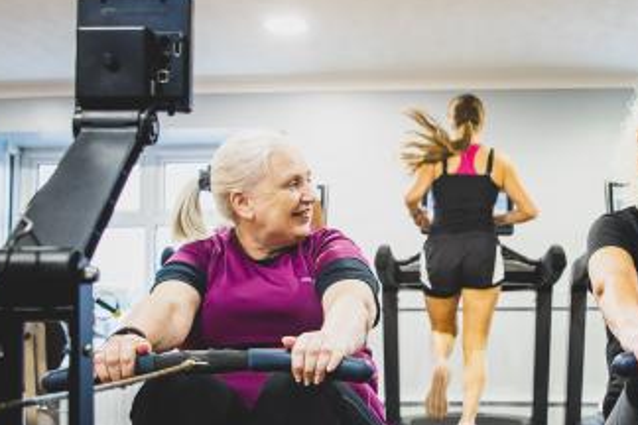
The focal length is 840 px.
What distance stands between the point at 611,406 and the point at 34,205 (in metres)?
1.41

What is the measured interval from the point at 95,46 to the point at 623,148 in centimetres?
132

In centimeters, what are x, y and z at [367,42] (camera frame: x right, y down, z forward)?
(35, -117, 598)

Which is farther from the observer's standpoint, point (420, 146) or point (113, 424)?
point (113, 424)

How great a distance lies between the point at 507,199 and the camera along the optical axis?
16.7ft

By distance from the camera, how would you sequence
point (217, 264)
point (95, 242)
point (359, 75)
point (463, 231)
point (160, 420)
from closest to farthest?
point (95, 242)
point (160, 420)
point (217, 264)
point (463, 231)
point (359, 75)

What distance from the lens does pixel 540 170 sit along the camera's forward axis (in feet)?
21.7

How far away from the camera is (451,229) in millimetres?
4680

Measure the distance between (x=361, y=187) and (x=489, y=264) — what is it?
2372 millimetres

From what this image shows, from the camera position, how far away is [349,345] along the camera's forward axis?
1.63 metres

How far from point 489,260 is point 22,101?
14.9 feet

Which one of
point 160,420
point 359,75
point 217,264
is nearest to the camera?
point 160,420

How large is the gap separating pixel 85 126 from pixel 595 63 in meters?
5.39

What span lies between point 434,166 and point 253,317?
10.3 ft

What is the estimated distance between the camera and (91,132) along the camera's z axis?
5.09 ft

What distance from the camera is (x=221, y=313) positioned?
204 cm

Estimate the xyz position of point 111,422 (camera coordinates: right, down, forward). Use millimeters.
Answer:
(-1657, 1703, 6857)

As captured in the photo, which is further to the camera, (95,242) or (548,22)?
(548,22)

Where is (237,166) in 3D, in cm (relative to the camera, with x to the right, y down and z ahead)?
(-19, -11, 212)

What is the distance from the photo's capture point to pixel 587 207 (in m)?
6.54

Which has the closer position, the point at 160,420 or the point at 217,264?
the point at 160,420

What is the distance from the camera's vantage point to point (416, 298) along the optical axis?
21.6ft

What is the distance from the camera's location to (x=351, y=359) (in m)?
1.50
